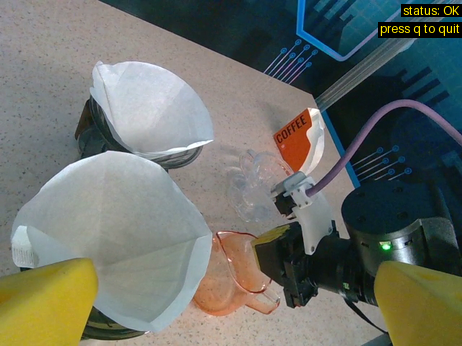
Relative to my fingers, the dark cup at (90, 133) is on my left.
